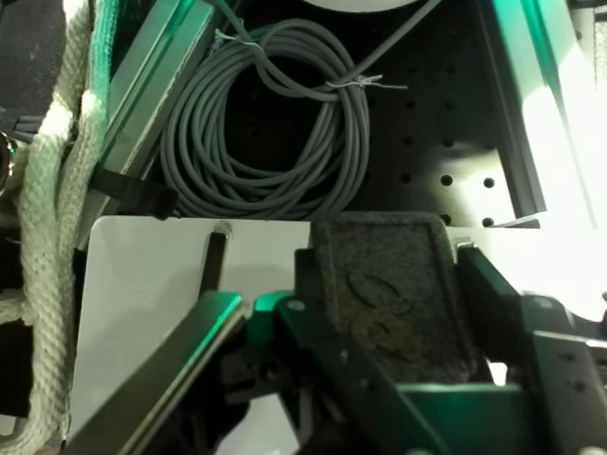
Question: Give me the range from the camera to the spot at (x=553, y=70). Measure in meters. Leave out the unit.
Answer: 0.272

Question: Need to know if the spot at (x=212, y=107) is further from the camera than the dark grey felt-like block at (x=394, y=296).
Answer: yes

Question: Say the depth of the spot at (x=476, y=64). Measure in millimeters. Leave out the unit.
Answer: 308

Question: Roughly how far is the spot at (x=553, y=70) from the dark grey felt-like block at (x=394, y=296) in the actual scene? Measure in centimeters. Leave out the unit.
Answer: 19.8

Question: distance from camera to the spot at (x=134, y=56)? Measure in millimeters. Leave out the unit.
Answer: 317

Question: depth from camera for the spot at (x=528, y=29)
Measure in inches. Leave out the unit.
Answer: 11.1

